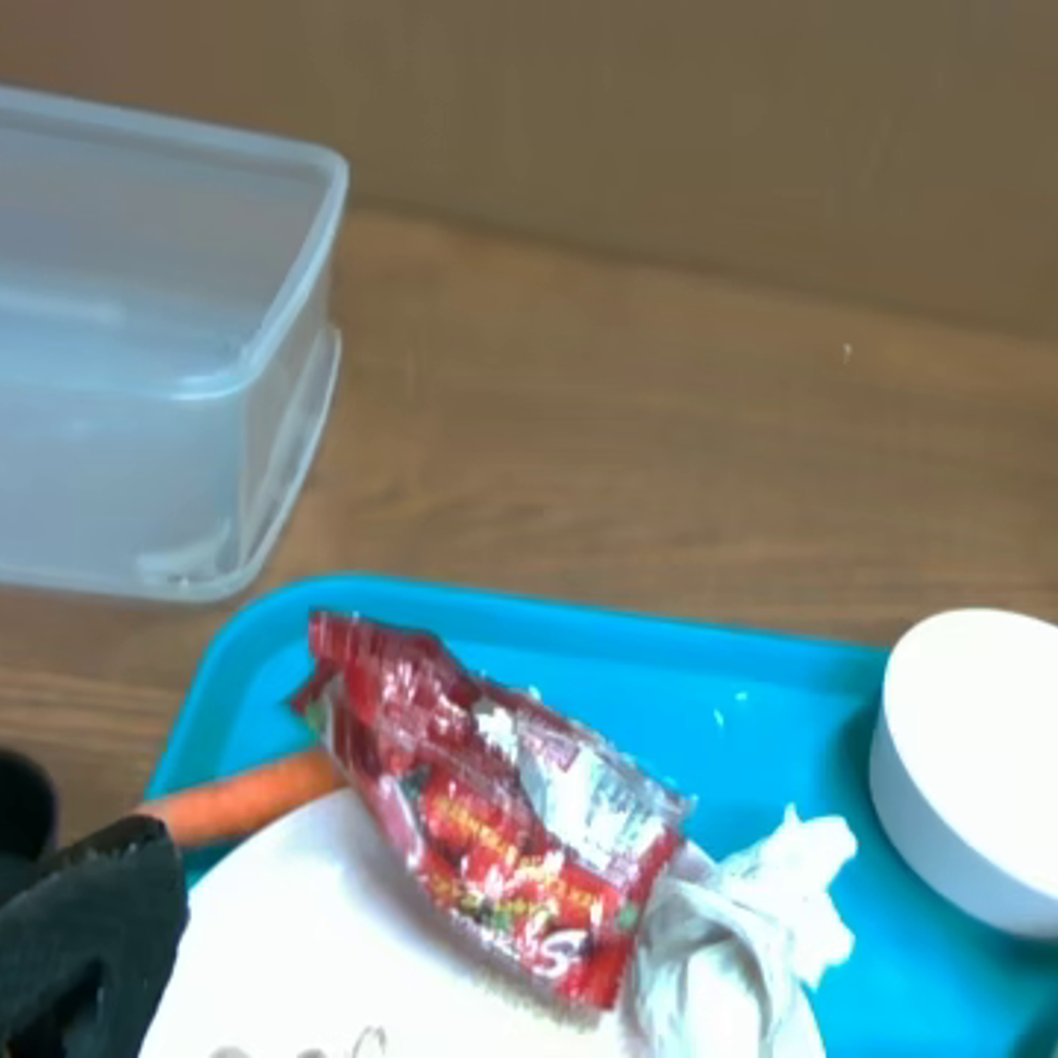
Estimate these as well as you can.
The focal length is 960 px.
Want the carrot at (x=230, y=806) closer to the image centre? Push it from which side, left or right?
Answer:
left
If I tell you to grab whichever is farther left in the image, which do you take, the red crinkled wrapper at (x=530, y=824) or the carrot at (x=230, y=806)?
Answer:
the carrot
